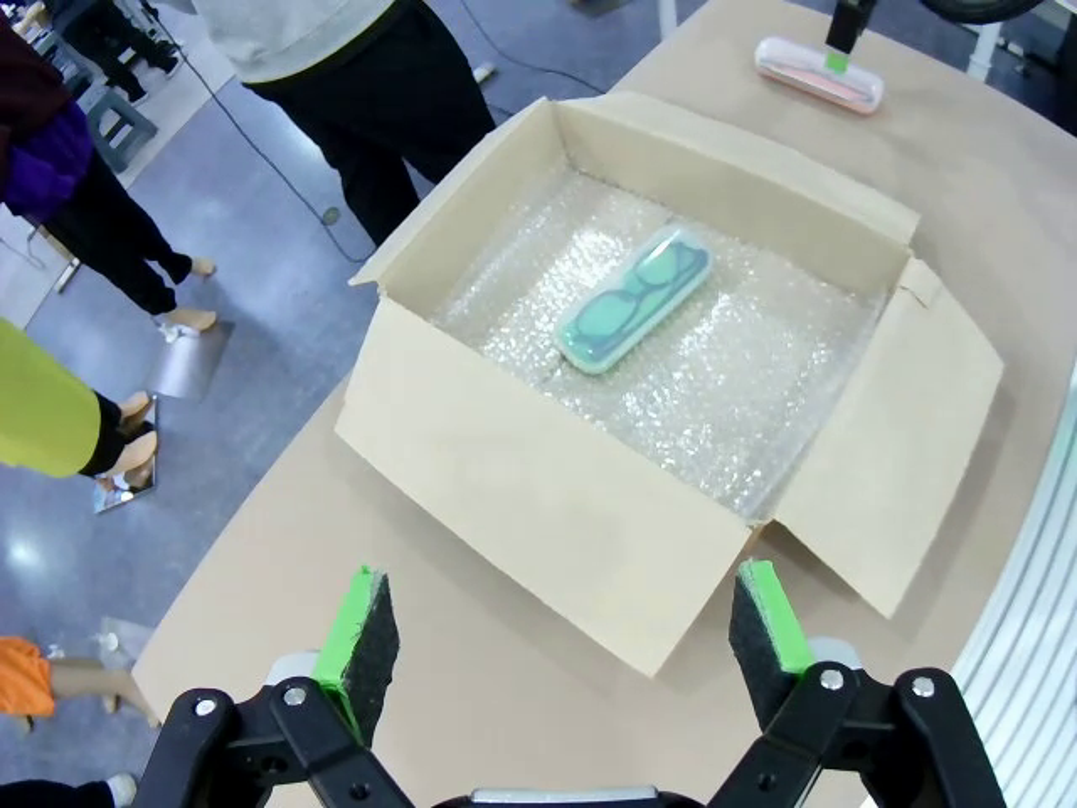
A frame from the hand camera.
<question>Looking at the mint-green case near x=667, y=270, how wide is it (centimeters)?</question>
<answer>5.7 centimeters</answer>
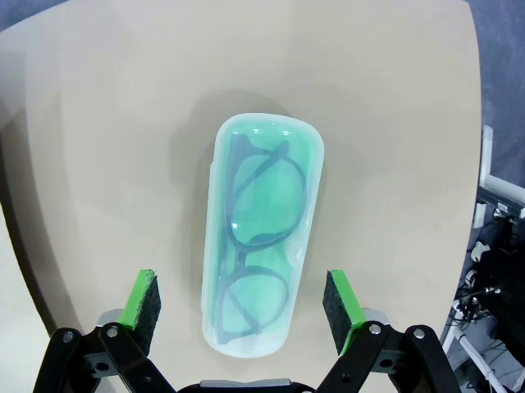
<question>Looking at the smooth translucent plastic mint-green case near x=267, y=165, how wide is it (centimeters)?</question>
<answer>6.2 centimeters</answer>
